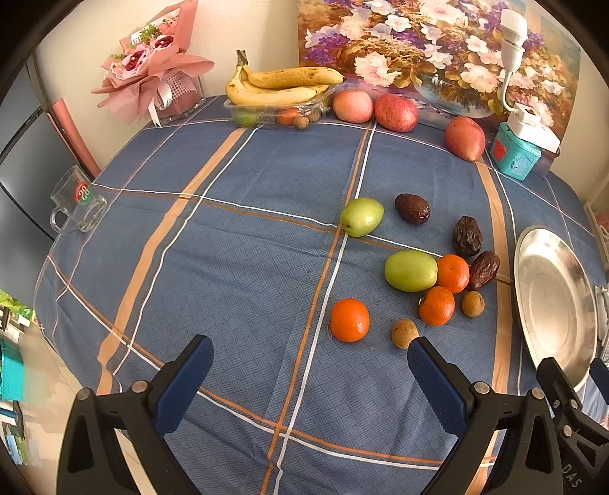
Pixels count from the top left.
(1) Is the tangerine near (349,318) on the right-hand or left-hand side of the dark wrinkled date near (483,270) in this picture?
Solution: left
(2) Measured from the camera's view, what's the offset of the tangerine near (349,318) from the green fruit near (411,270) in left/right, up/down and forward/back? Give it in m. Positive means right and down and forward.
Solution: [-0.057, +0.037, -0.013]
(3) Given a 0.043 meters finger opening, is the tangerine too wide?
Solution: Nope.
